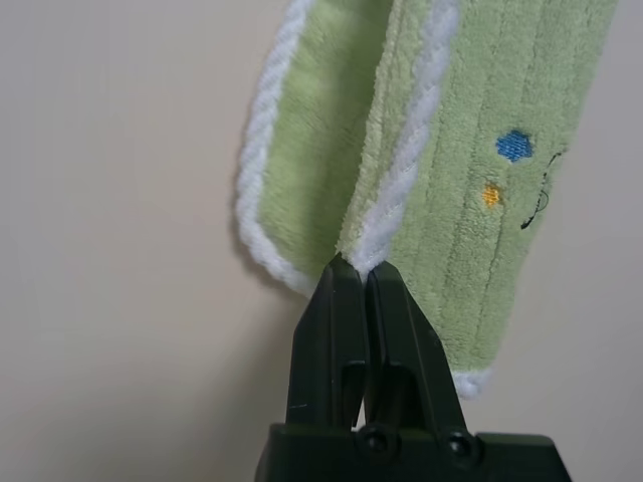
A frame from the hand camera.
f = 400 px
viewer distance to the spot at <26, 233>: 16.1 cm
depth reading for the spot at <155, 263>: 16.3 cm
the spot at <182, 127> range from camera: 15.1 cm
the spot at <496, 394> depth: 16.3 cm
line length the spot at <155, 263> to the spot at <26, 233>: 5.4 cm
